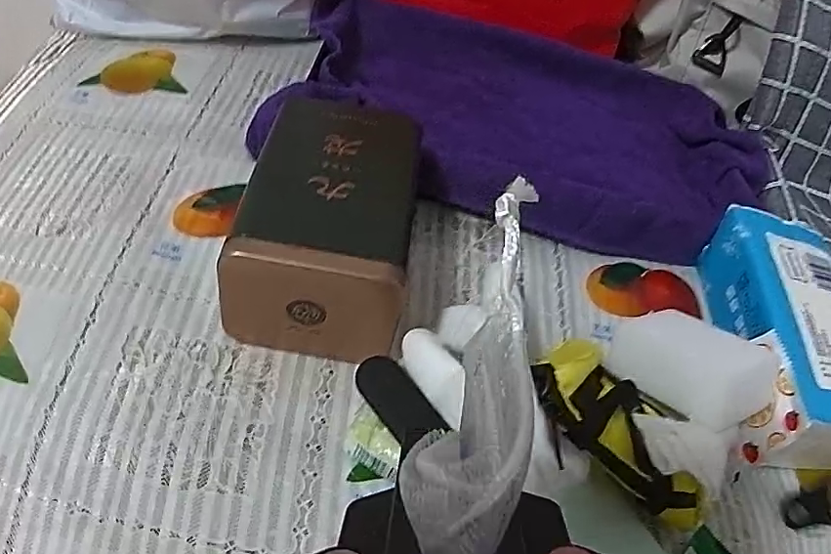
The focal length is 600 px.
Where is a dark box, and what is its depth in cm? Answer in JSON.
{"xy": [327, 222], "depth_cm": 25.2}
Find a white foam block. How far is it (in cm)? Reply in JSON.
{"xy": [693, 363], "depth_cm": 27.4}
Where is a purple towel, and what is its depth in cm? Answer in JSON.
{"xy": [537, 124], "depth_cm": 45.0}
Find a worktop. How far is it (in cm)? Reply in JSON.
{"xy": [49, 398], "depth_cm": 22.9}
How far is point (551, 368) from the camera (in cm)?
25.2
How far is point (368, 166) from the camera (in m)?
0.283
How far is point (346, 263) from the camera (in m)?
0.242
